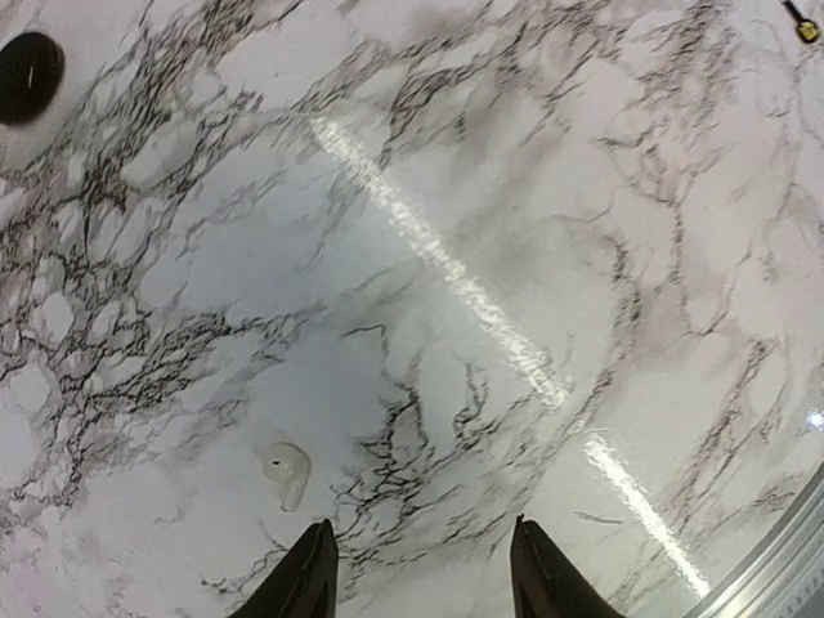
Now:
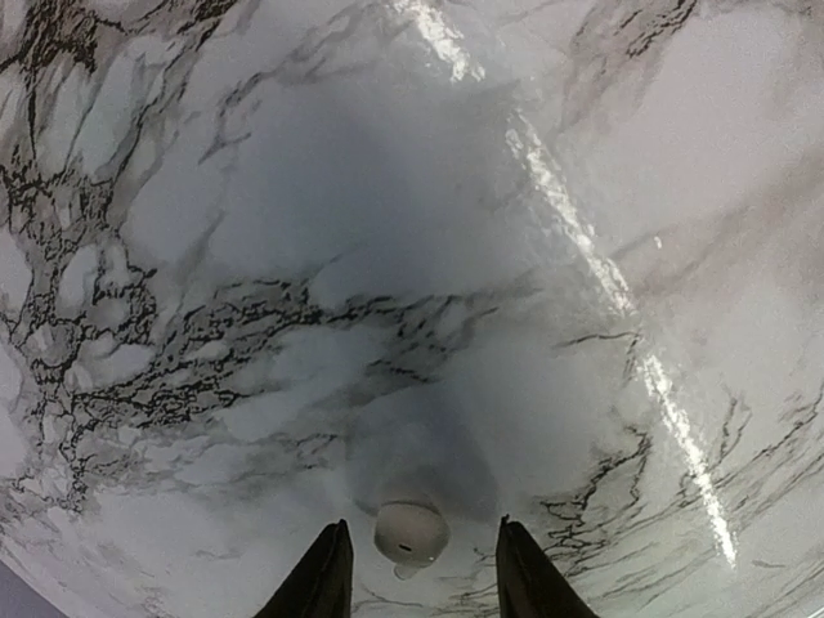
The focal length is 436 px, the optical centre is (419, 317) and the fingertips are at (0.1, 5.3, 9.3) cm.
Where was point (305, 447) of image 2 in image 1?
[224, 410]
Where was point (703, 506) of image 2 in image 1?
[485, 449]
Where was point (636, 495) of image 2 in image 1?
[425, 437]
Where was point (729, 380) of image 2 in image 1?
[457, 350]
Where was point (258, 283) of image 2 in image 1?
[202, 316]
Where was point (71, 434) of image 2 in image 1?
[79, 429]
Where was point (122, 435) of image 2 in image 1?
[117, 422]
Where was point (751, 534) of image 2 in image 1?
[553, 481]
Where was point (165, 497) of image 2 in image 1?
[138, 469]
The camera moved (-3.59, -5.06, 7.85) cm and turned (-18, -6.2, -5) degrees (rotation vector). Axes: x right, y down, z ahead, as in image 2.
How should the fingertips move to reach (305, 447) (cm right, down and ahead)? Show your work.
In image 1: (224, 410)
Lens distortion: large, but it has little effect on this depth
With the camera's turn undone = (224, 410) rotated by (18, 6.2, 5) degrees = (279, 256)
Parallax in y = 256 − 447 = -191 px
Pixels from centre = 256 − 317 = -61 px
Depth = (focal length × move down − pixels from centre × move ahead) / parallax = (436 × (-5.06) − (-61) × 7.85) / (-191) = (-2206.16 − (-478.85)) / (-191) = -1727.31 / (-191) = 9.0 cm
Right of the camera ≈ -2.5 cm
Down from the camera ≈ 2.8 cm
Offset = (right, down, depth) − fingertips = (-2.5, 2.8, 9.0) − (0.1, 5.3, 9.3) = (-2.6, -2.5, -0.3) cm
Between the fingers? no
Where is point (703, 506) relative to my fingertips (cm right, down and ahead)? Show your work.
In image 1: (485, 449)
Lens distortion: too large to triangulate
Estimated depth ≈ 9.6 cm
Right of the camera ≈ 7.9 cm
Down from the camera ≈ 5.3 cm
Offset = (right, down, depth) − fingertips = (7.9, 5.3, 9.6) − (0.1, 5.3, 9.3) = (7.8, 0.0, 0.3) cm
Between the fingers? no
